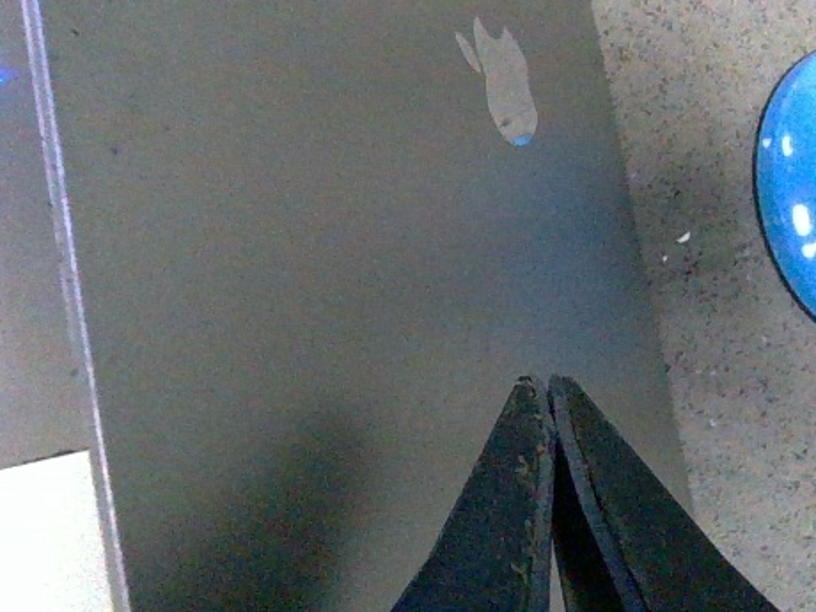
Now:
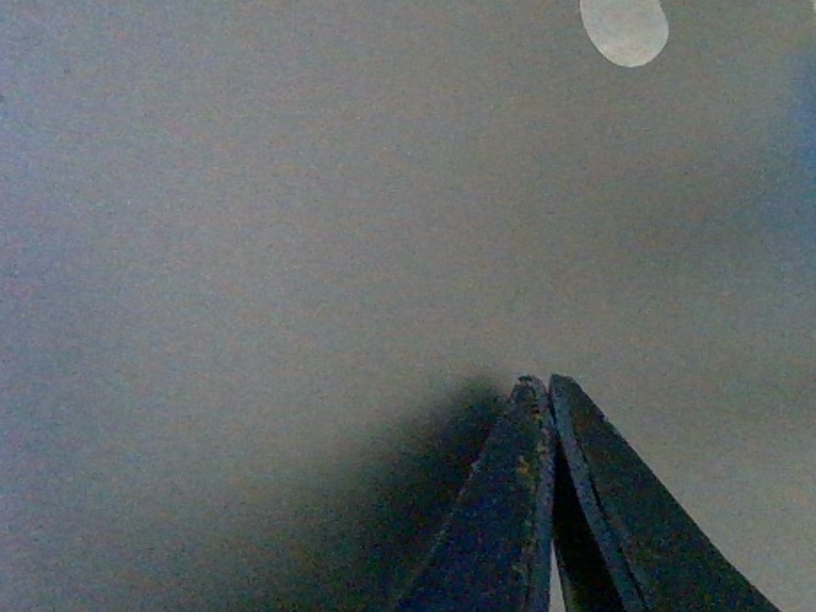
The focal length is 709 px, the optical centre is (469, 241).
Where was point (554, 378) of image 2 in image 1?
on the gripper
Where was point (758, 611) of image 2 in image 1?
on the gripper
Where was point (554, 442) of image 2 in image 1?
on the gripper
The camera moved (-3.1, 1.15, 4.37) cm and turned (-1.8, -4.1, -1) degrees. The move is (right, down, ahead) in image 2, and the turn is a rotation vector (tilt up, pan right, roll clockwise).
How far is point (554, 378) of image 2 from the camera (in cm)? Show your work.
Same point in image 1: it moves with the camera, so can't triangulate
Depth ≈ 8.8 cm
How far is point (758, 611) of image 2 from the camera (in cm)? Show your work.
Same point in image 1: it moves with the camera, so can't triangulate
Depth ≈ 6.0 cm
